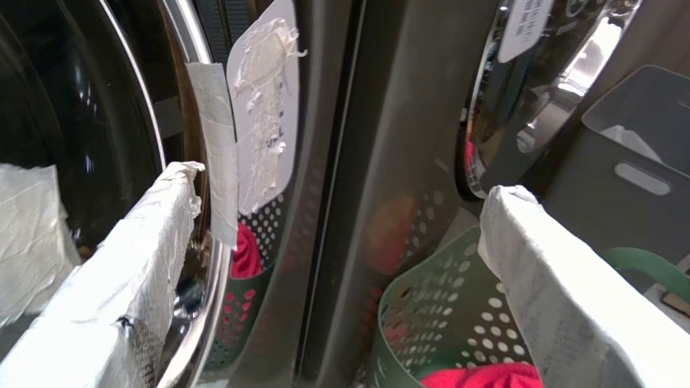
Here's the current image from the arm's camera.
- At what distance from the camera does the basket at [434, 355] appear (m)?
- 0.684 meters
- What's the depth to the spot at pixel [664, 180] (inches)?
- 29.0 inches
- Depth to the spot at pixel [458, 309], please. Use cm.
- 63.7 centimeters
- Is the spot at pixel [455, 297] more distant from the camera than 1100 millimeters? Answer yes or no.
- No
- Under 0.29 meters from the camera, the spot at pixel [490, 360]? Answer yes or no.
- No
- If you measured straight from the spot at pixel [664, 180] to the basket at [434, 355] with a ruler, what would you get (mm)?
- 422 millimeters
